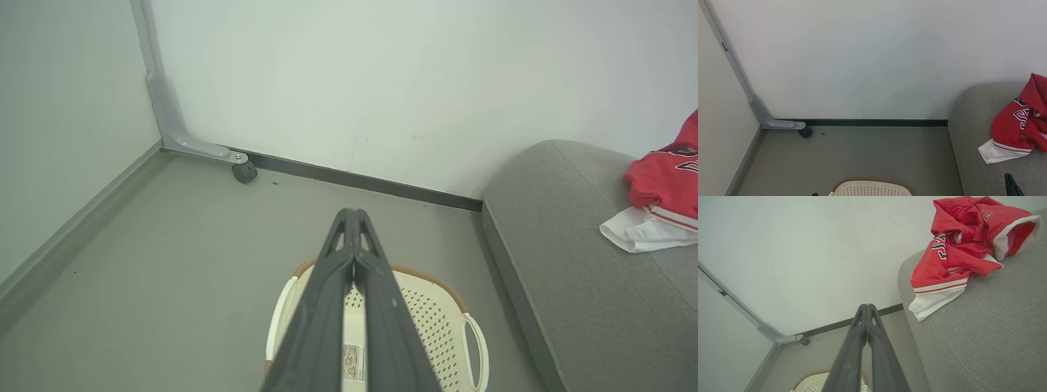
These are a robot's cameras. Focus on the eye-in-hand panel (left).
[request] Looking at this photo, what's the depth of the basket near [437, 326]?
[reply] 49 cm.
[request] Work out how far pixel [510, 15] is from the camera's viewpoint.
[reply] 51 cm.
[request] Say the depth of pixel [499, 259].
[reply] 67 cm.
